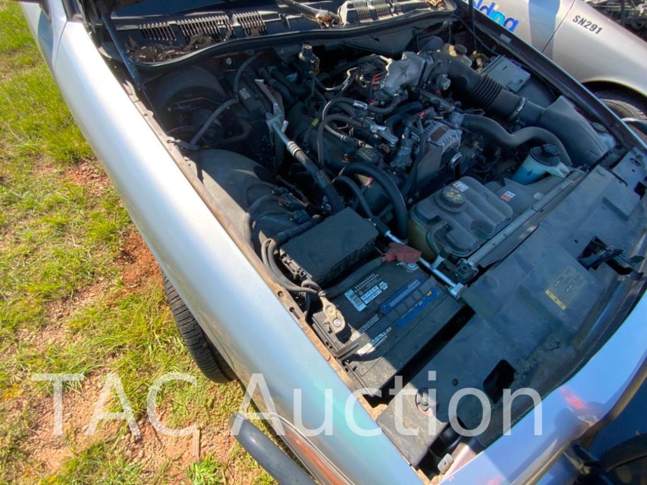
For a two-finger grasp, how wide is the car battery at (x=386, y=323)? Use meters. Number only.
0.26
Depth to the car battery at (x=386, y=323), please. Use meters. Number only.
0.91
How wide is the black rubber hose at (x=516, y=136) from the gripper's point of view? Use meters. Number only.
0.06
